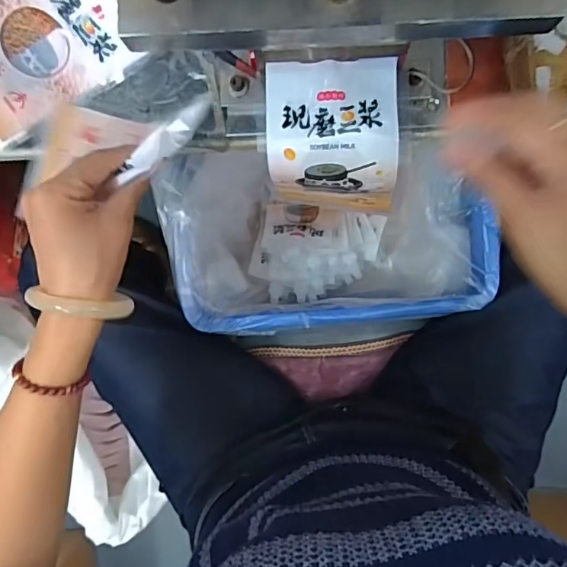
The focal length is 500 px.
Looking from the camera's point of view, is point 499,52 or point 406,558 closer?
point 406,558

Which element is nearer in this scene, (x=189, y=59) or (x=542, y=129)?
(x=542, y=129)

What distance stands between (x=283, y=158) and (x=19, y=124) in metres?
0.229

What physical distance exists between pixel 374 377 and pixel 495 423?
0.154 metres

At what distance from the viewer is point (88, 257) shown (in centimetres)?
33.5

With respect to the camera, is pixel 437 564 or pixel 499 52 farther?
pixel 499 52

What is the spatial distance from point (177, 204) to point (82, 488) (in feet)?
1.865

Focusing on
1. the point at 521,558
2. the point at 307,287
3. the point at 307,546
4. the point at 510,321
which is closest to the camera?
the point at 521,558

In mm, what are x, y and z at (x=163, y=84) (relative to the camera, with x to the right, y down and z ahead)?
(-100, -166, 417)

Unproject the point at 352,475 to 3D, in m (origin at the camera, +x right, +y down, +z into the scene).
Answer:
(0.054, 0.150, 0.394)

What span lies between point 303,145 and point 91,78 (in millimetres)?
193

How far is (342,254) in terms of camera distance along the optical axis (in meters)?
0.680

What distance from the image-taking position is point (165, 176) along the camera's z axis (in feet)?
1.810

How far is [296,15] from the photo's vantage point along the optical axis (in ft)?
0.868

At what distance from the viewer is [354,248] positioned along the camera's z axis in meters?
0.689

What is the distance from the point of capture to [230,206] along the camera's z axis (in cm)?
61.4

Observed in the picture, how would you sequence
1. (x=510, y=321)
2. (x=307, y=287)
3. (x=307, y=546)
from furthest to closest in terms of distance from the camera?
(x=307, y=287)
(x=510, y=321)
(x=307, y=546)

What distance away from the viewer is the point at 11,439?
0.335 meters

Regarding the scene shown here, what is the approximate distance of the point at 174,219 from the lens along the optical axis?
1.818 ft

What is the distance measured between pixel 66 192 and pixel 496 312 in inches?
17.37

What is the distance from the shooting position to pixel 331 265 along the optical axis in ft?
2.216

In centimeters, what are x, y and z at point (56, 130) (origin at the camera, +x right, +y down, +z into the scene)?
(-18.3, -12.3, 40.5)

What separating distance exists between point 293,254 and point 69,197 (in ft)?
1.248
